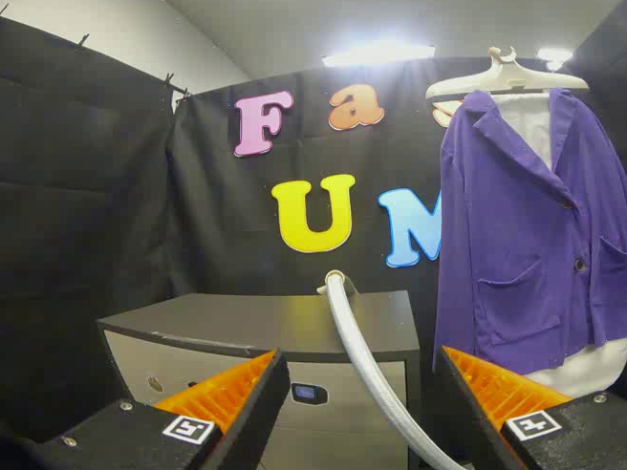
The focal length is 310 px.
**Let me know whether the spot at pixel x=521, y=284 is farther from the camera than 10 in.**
yes

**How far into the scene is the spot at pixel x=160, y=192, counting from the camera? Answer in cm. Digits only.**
116.8

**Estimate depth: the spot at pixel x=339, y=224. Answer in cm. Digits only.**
111.3

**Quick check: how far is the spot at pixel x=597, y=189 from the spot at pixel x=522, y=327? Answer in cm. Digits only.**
31.6

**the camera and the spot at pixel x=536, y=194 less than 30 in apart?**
yes

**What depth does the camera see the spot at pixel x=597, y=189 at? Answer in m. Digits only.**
0.378

